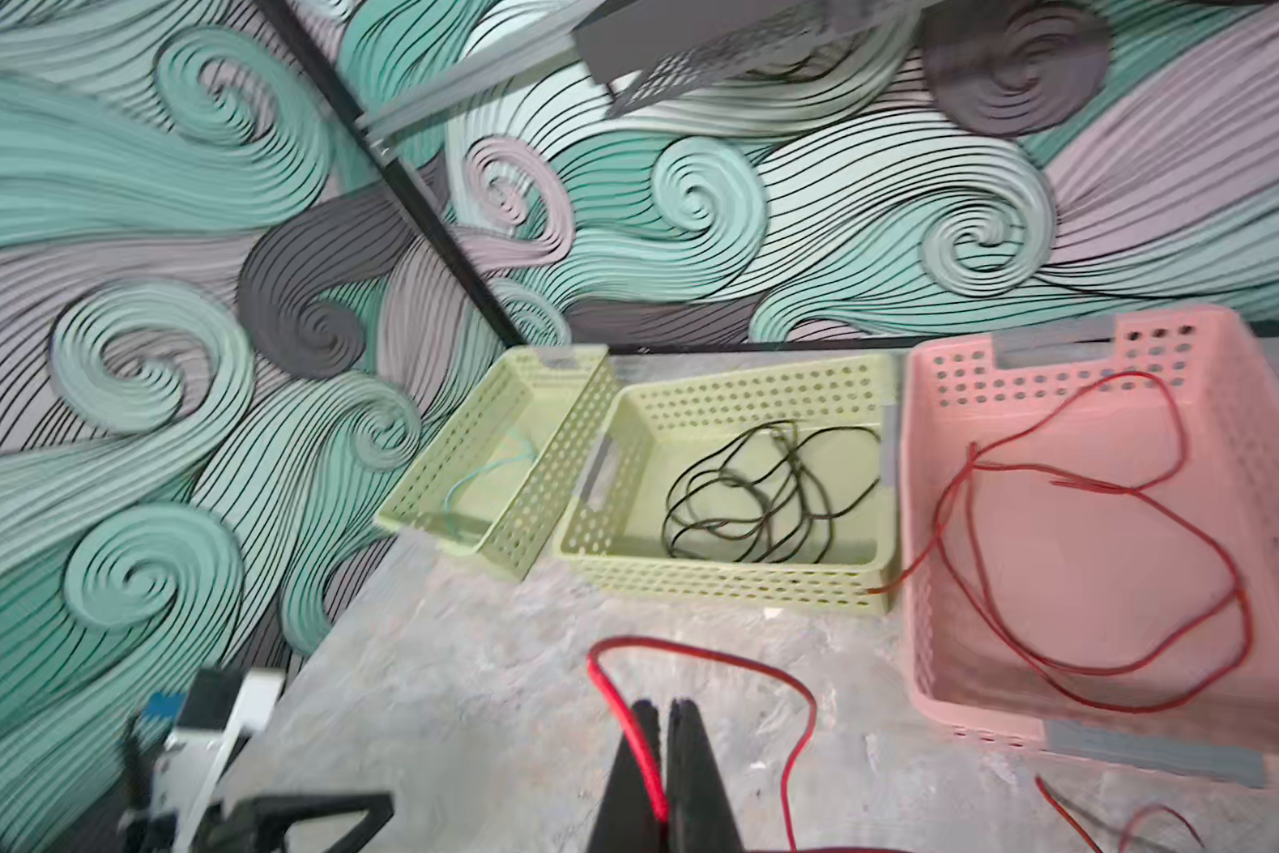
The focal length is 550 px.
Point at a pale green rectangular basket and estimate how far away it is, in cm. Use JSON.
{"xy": [670, 421], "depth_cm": 63.6}
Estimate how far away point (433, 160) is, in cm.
76.1
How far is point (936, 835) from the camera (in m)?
0.335
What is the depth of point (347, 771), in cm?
52.6
